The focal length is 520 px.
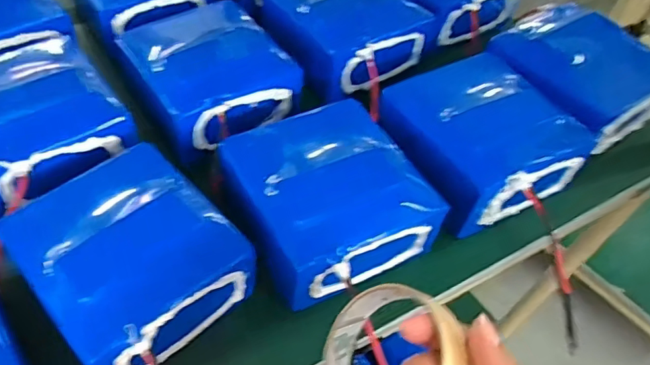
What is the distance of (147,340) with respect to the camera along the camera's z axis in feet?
1.051

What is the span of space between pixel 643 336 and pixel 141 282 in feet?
3.523

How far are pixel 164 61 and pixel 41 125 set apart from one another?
131 millimetres

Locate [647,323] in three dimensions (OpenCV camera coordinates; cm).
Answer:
(61.4, 27.8, 108.2)

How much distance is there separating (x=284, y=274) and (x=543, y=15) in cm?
42.9

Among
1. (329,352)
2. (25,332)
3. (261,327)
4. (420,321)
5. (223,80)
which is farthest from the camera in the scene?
(223,80)

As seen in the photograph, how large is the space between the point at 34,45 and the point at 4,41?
48 millimetres

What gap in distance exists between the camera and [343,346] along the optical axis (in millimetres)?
313

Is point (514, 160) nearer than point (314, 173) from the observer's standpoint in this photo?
No

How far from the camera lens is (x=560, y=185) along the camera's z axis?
524mm

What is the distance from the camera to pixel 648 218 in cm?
134.4

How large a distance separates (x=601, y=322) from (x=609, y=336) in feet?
0.112

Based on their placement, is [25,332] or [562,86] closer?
[25,332]

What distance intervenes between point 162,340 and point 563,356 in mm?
987

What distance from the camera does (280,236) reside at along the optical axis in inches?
17.25

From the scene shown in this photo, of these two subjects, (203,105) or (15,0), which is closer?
(203,105)

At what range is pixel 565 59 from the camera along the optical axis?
0.553 metres

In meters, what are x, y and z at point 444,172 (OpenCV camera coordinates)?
(0.115, -0.008, 0.540)

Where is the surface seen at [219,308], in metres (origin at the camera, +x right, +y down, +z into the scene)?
(-0.084, 0.099, 0.397)

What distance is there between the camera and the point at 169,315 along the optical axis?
339 mm

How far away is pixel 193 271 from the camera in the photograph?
374 millimetres

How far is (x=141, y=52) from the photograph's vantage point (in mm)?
500

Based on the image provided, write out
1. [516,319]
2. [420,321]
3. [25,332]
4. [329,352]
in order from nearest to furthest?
[420,321]
[329,352]
[25,332]
[516,319]
